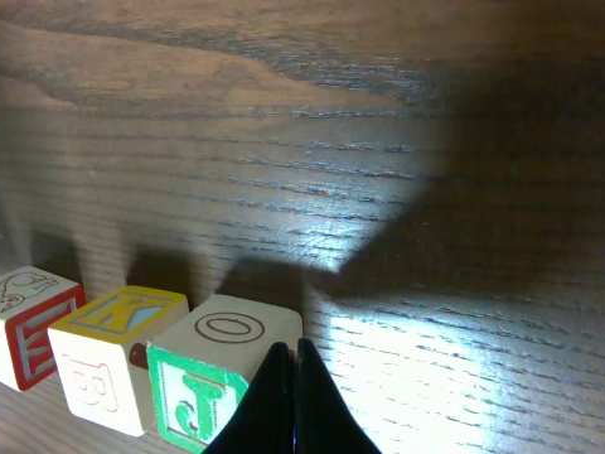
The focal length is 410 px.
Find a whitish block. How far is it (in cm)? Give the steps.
Pixel: (102, 334)
Edges: (87, 418), (129, 286)
Size in the image = √((129 − 87)² + (418 − 286)²) = 139 px
Real size ≈ 4.0 cm
Distance from the camera = focal length × real size ÷ size in the image = 410 × 4.0 ÷ 139 = 11.8 cm
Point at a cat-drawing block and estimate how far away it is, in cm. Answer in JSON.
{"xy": [6, 309], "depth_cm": 13.4}
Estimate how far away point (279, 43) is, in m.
0.094
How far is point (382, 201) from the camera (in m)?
0.095
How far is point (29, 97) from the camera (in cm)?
13.5
